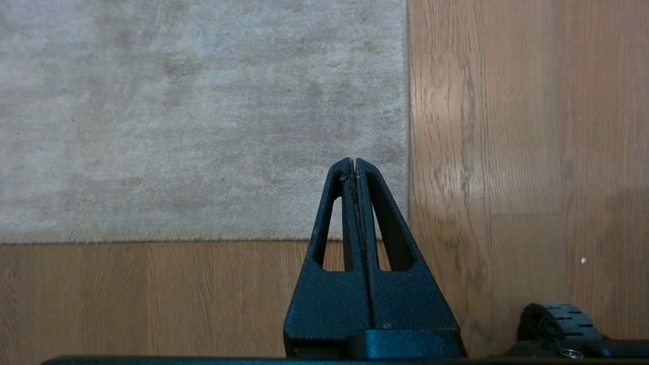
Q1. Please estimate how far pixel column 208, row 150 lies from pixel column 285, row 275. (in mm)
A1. Just about 278 millimeters.

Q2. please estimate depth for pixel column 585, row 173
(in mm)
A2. The depth is 585 millimeters.

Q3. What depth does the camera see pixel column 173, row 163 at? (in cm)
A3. Approximately 62.5 centimeters.

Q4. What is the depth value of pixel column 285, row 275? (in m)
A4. Close to 0.616 meters.

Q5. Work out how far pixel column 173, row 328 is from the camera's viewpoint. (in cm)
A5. Somewhere near 63.1 centimeters.

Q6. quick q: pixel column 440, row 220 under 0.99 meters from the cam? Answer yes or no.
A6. yes

